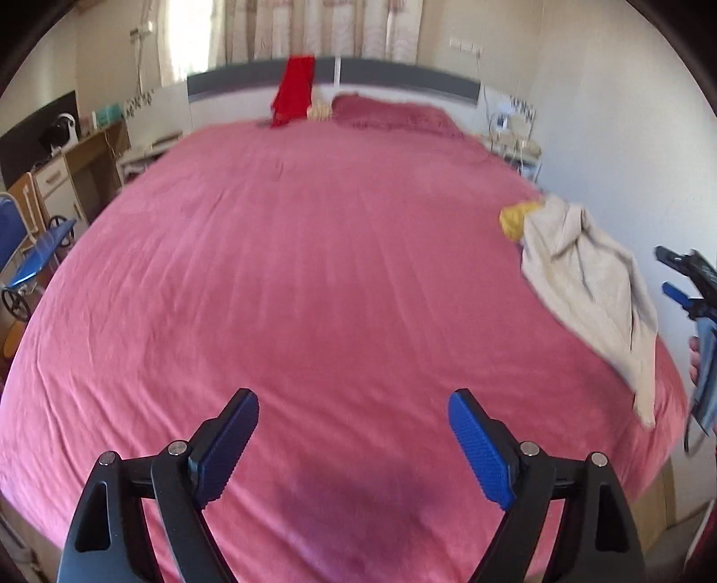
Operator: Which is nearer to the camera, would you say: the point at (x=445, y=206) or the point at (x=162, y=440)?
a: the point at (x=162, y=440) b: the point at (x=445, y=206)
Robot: a: the point at (x=162, y=440)
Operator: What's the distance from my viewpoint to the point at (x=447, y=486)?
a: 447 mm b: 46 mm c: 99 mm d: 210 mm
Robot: d: 210 mm
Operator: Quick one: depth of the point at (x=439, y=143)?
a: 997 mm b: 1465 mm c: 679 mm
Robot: a: 997 mm
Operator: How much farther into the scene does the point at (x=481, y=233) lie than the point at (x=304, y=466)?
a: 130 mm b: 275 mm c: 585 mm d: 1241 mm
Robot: b: 275 mm
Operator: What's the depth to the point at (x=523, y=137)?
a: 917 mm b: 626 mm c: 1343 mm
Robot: c: 1343 mm
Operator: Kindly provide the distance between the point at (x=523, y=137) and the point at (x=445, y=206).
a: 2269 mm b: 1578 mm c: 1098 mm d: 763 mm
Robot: b: 1578 mm
